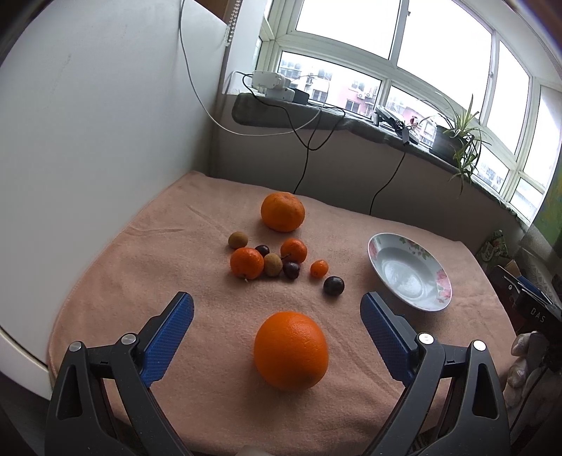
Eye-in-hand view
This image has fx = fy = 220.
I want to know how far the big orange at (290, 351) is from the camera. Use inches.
About 5.7 in.
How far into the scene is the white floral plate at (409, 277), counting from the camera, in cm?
Close to 31.7 cm.
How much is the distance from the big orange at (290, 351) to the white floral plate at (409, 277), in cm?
27.8 cm
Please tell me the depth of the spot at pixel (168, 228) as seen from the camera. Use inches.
I'd estimate 11.8 in.
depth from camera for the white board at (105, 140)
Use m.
That's 0.176 m.
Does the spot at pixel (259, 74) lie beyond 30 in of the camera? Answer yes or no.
No.
